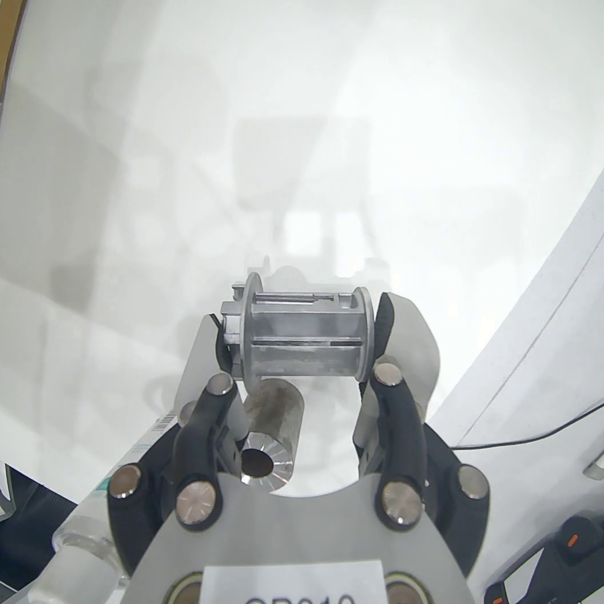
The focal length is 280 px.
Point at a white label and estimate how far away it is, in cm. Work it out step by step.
Location: (339, 581)
Opposite edges: (202, 581), (384, 581)
Span in the image = 384 - 202 = 182 px
True span: about 3.2 cm
Distance = focal length * true span / span in the image = 280 * 3.2 / 182 = 4.9 cm
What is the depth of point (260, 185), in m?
0.14
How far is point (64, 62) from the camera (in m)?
0.13
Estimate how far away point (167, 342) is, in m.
0.17
